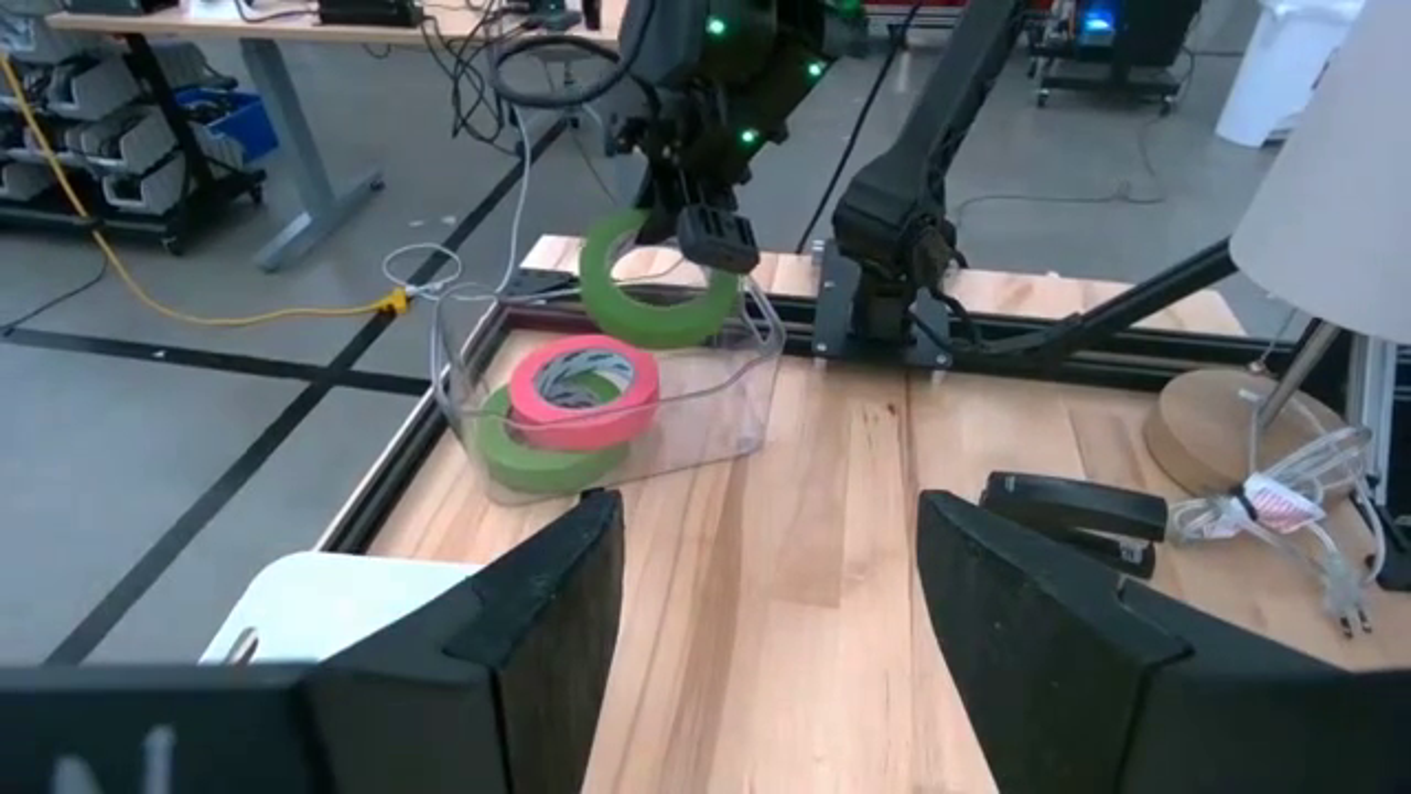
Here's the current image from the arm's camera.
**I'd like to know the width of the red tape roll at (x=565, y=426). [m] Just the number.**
0.12

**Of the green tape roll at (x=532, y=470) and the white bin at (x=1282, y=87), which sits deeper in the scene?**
white bin

